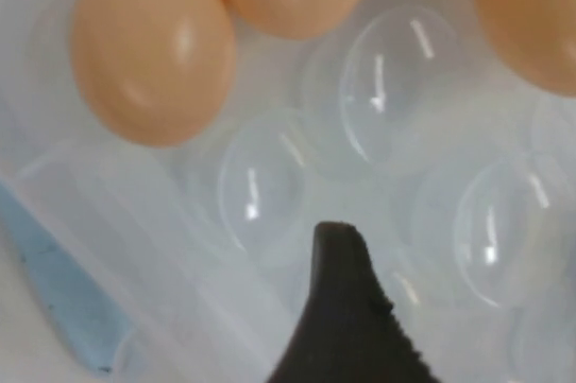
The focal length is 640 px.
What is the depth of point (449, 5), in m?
0.190
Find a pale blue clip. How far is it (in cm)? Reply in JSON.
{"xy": [39, 268], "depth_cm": 21.2}
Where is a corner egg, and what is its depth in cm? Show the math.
Pixel: (152, 44)
Opposite edges: (70, 59), (234, 32)
Apparent size = sqrt((234 - 70)^2 + (59 - 32)^2) = 166 px
True size ≈ 4.1 cm
Distance = focal length * true size / apparent size = 640 * 4.1 / 166 = 15.8 cm
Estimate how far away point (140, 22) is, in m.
0.148
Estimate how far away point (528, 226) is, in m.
0.204
